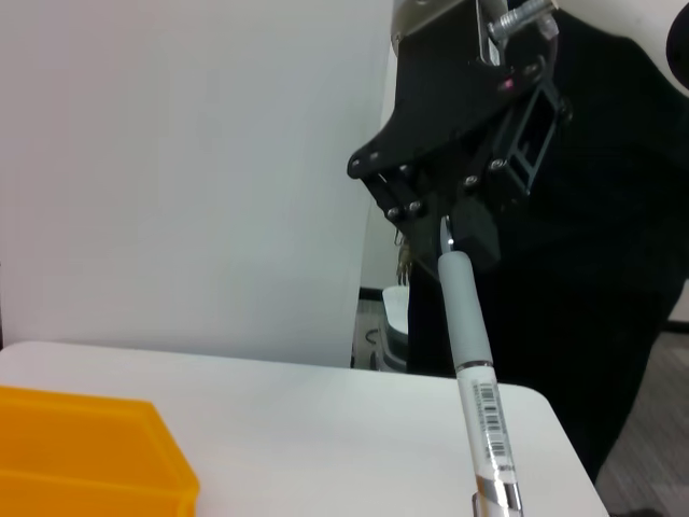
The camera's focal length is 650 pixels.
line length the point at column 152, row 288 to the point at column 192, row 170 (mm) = 142
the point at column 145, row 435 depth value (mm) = 421
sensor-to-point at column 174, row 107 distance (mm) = 663
